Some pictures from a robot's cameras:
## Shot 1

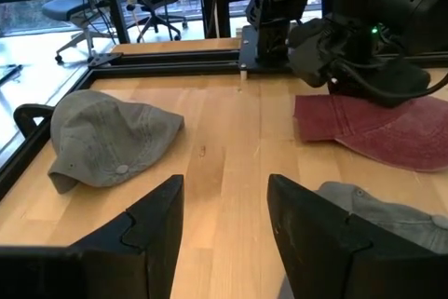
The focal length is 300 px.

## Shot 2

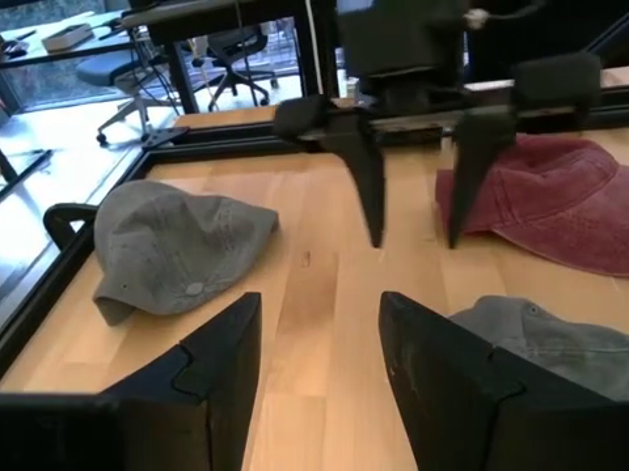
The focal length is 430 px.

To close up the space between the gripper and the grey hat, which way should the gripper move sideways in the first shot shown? left
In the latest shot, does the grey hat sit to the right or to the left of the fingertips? left
